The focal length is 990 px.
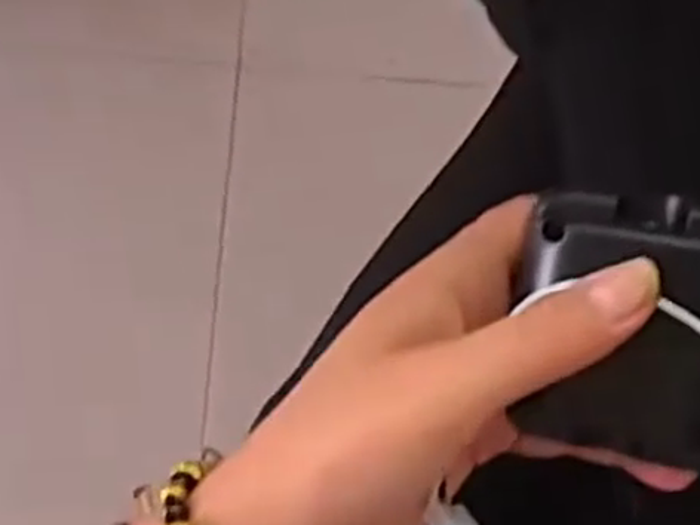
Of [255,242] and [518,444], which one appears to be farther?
[255,242]

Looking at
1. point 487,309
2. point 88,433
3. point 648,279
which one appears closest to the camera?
point 648,279

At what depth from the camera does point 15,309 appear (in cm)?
148.3

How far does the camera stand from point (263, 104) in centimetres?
98.1

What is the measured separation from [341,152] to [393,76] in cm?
9.0

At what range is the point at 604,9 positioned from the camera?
368 mm

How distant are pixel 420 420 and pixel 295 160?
0.77 metres

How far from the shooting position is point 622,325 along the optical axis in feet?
0.81

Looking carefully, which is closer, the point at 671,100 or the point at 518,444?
the point at 518,444

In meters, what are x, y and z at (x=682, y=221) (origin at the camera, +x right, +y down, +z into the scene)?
(0.089, -0.011, 0.260)

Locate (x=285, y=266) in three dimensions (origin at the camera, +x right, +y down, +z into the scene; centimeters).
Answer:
(-6.6, 0.4, 102.1)

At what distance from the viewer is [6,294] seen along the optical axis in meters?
1.49

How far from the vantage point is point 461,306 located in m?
0.27

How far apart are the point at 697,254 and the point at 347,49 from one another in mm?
738

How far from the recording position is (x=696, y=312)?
0.25 metres

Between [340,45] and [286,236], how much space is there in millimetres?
202

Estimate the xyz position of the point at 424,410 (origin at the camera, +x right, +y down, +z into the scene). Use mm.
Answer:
(19, 37, 246)

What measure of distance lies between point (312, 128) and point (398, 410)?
75.7 cm

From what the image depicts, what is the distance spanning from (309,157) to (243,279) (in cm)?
14.2

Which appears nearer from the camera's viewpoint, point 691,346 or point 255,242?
point 691,346

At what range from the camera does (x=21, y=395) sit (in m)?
1.60

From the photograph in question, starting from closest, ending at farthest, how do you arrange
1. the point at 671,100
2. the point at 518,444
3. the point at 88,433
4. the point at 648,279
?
the point at 648,279 < the point at 518,444 < the point at 671,100 < the point at 88,433

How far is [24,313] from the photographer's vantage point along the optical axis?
1.48 metres
